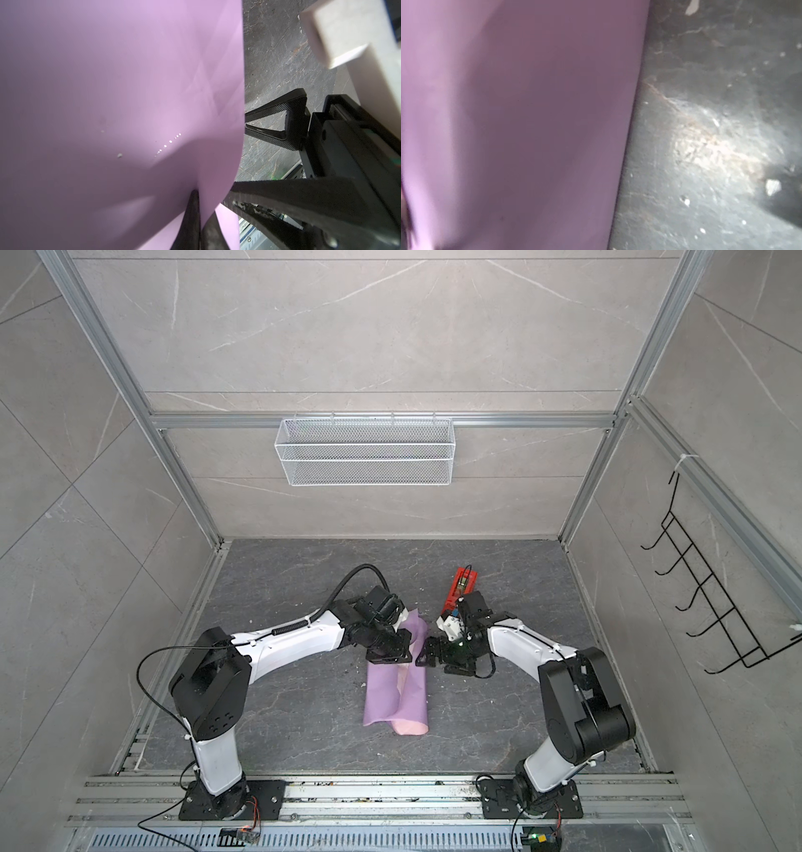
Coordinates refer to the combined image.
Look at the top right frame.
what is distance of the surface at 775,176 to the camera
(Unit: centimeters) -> 10.8
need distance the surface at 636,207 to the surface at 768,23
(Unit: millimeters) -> 90
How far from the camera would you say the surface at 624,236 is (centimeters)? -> 16.0
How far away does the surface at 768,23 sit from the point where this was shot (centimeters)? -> 9.2
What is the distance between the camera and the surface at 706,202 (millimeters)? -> 126
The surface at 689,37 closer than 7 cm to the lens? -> no
